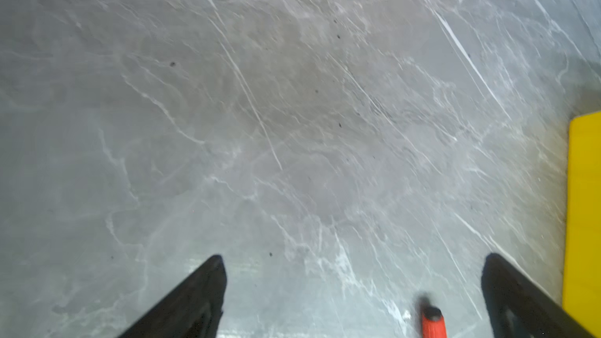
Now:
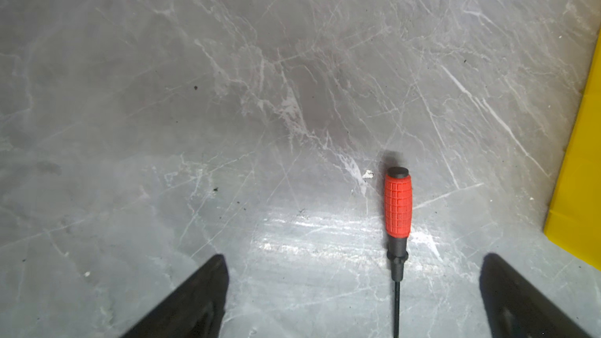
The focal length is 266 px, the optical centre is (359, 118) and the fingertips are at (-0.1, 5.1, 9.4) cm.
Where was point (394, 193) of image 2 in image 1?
[432, 334]
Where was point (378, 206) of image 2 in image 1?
out of view
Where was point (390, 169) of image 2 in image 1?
[425, 310]
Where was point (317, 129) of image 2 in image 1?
[364, 278]
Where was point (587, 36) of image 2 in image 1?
[559, 176]
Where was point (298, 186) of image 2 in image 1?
[350, 333]
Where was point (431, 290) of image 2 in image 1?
out of view
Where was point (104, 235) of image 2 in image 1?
out of view
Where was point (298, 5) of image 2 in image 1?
[346, 180]
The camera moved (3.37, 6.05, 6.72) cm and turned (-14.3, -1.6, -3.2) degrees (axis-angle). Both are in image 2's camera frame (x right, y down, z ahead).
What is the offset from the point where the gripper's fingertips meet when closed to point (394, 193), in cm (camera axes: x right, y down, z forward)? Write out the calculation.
Match in image 1: (432, 334)
Lens distortion: small, but non-square pixels can throw off triangulation
Depth ≈ 17.7 cm
Right of the camera ≈ 2.3 cm
Down from the camera ≈ 4.6 cm
Offset = (right, down, depth) − fingertips = (2.3, 4.6, 17.7) − (-0.1, 5.1, 9.4) = (2.4, -0.5, 8.3) cm
Between the fingers? no
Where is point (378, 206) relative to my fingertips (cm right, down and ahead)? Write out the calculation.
Match in image 1: out of view, so can't triangulate
Depth ≈ 19.2 cm
Right of the camera ≈ 1.4 cm
Down from the camera ≈ 5.9 cm
Offset = (right, down, depth) − fingertips = (1.4, 5.9, 19.2) − (-0.1, 5.1, 9.4) = (1.5, 0.8, 9.8) cm
Between the fingers? no
